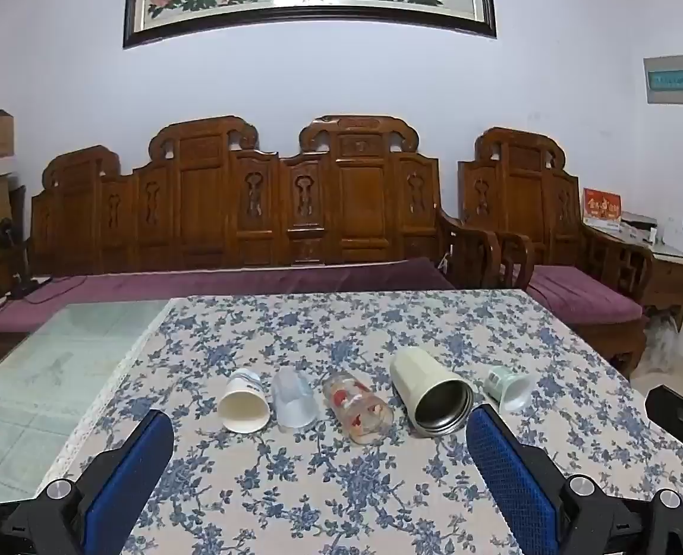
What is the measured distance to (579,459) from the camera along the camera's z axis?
38.6cm

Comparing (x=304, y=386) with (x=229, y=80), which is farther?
(x=229, y=80)

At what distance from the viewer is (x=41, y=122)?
1.374 meters

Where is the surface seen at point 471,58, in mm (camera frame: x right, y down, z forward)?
(636, -1066, 1460)

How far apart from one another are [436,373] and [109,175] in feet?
5.709

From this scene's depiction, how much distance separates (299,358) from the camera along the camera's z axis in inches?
25.53

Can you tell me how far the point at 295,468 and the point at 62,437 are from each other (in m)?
0.374

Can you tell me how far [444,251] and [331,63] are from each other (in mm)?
981

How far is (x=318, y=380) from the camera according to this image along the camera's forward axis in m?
0.590

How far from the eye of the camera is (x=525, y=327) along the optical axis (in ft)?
2.527

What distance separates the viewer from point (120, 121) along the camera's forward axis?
4.737ft

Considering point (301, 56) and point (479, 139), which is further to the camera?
point (479, 139)

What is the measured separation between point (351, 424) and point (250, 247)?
3.941 feet

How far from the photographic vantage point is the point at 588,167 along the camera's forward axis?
158.8 cm

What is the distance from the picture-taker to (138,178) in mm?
1497

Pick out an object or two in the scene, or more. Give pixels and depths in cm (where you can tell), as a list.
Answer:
- floral tablecloth (322, 528): 32.1 cm
- cream steel-lined tumbler (432, 391)
- small pale green cup (509, 388): 49.3 cm
- carved wooden sofa (239, 213): 154.6 cm
- armchair (548, 213): 161.1 cm
- white paper cup (243, 401): 45.5 cm

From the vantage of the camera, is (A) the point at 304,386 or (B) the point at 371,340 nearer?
(A) the point at 304,386

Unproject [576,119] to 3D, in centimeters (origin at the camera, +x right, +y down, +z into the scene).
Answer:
(127.0, -87.3, 154.0)
